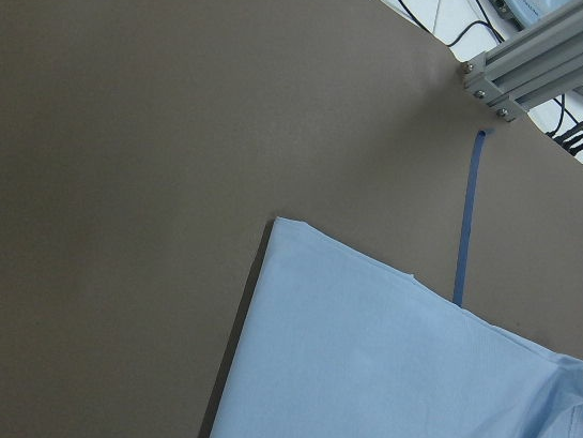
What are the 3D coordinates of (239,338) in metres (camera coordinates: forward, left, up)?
(0.284, 0.030, -0.068)

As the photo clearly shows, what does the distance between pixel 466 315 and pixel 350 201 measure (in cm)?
13.2

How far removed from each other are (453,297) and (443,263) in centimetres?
2.6

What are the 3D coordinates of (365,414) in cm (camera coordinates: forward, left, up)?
(31.4, -4.7, -12.3)

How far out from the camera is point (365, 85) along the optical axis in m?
0.388

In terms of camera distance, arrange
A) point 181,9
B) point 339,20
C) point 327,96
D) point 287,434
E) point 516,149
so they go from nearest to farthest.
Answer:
point 287,434 < point 181,9 < point 327,96 < point 339,20 < point 516,149

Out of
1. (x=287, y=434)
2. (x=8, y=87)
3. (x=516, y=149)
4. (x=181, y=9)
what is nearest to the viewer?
(x=8, y=87)

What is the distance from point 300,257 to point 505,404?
0.209 metres

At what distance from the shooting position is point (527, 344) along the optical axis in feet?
1.353

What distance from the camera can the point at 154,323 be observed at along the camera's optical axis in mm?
262

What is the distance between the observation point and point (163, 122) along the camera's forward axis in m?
0.292

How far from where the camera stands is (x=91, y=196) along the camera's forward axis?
26.2 cm

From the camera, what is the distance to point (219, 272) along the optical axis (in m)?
0.288

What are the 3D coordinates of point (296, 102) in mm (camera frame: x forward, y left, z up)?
(348, -4, 82)

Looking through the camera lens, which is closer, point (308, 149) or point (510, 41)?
point (308, 149)

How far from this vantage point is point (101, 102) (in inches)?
10.88

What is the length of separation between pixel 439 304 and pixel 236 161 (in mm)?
185

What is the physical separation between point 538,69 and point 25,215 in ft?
1.275

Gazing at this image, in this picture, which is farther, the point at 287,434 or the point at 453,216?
the point at 453,216

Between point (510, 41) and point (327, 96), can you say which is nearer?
point (327, 96)

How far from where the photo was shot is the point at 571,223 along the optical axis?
19.47 inches

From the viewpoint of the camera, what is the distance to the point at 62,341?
0.785 ft
